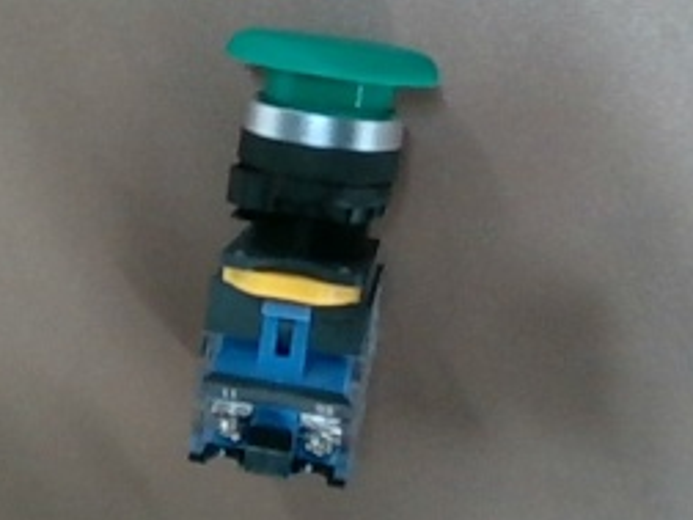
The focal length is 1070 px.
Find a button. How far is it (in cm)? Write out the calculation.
Position in the image: (301, 260)
Opposite edges: (266, 474), (339, 37)
Size in pixels = √((339 - 266)² + (474 - 37)²) = 443 px
Real size ≈ 7.9 cm
Distance = focal length × real size / size in pixels = 1070 × 7.9 / 443 = 19.1 cm
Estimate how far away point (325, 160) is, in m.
0.185
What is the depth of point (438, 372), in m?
0.219
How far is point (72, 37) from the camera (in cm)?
21.9
